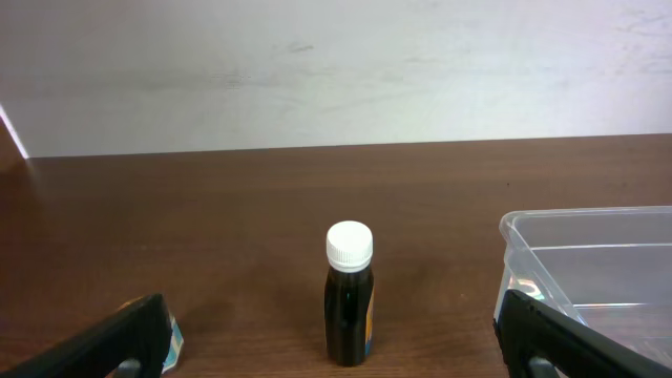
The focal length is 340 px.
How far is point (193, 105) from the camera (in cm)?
58.1
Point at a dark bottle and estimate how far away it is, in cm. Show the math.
Position in the image: (349, 288)
Opposite edges: (324, 293), (373, 293)
Apparent size = 373 - 324 = 49 px
Actual size ≈ 3.3 cm
Distance = focal length × actual size / apparent size = 340 × 3.3 / 49 = 22.9 cm
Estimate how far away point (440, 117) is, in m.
0.605
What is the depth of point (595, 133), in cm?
62.8
